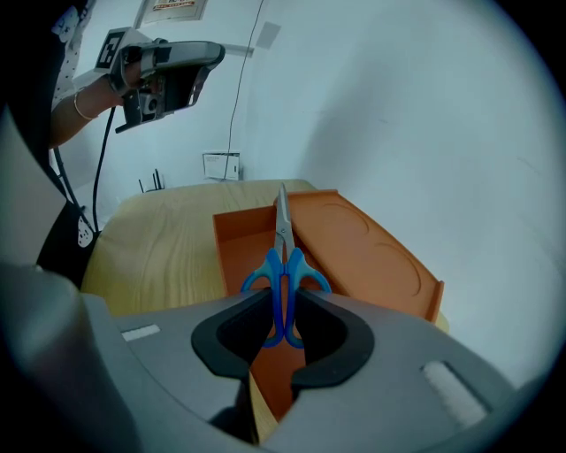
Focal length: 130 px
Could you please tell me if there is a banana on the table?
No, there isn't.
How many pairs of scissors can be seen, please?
One pair.
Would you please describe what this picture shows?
A gripper holds a pair of scissors with blue handles over an open orange box on a light wooden table, with a person's arm and another gripper device at the upper left.
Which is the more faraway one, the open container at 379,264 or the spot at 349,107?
spot at 349,107
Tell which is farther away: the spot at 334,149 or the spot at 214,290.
spot at 334,149
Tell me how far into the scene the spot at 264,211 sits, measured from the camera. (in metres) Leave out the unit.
0.206
